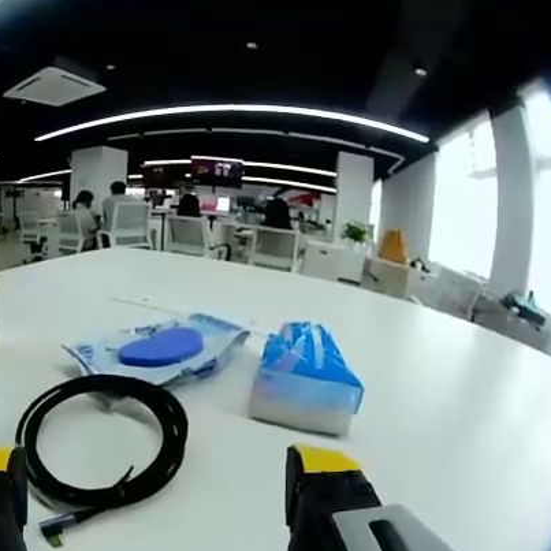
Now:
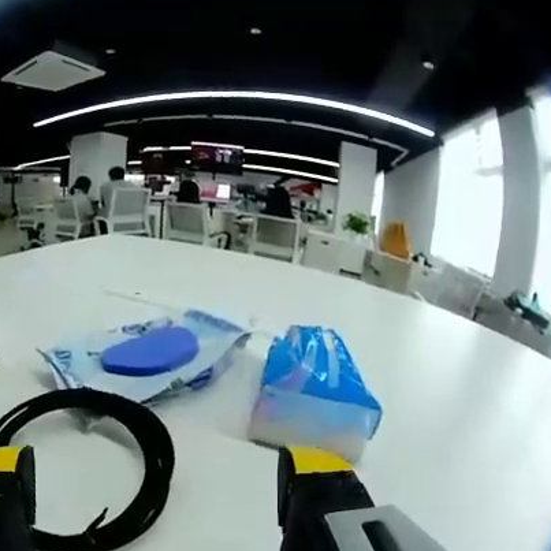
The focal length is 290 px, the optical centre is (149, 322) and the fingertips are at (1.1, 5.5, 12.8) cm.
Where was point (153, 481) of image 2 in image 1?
[171, 443]
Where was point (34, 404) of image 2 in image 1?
[64, 388]
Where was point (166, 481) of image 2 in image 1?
[181, 444]
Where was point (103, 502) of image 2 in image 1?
[128, 461]
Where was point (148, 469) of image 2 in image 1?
[165, 438]
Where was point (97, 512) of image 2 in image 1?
[125, 469]
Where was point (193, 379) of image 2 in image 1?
[199, 368]
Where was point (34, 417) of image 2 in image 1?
[62, 400]
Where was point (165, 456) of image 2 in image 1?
[180, 425]
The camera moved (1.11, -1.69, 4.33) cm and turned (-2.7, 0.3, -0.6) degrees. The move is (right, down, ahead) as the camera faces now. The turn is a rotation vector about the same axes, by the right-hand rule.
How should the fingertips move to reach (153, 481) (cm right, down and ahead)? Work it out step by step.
Same point in image 1: (171, 443)
Lens distortion: too large to triangulate
Depth ≈ 15.2 cm
Right of the camera ≈ 0.2 cm
Down from the camera ≈ 9.4 cm
From the fingertips = (right, down, depth) - fingertips = (0.2, 9.4, 15.2) - (1.1, 5.5, 12.8) = (-0.9, 3.9, 2.4) cm
Between the fingers? no
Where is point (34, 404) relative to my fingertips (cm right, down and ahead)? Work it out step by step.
Same point in image 1: (64, 388)
Lens distortion: too large to triangulate
Depth ≈ 20.2 cm
Right of the camera ≈ -8.7 cm
Down from the camera ≈ 6.2 cm
From the fingertips = (right, down, depth) - fingertips = (-8.7, 6.2, 20.2) - (1.1, 5.5, 12.8) = (-9.8, 0.7, 7.4) cm
Between the fingers? no
